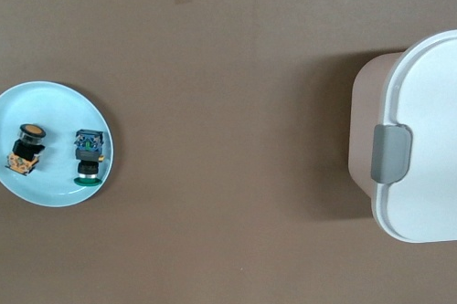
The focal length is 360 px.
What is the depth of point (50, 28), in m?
0.467
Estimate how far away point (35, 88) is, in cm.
48.6
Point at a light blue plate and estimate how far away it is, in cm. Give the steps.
Position in the image: (49, 105)
Edges: (5, 186), (90, 101)
Apparent size = √((90 - 5)² + (186 - 101)²) = 120 px
True size ≈ 18.1 cm
Depth = focal length × true size / apparent size = 360 × 18.1 / 120 = 54.3 cm
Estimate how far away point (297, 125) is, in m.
0.518
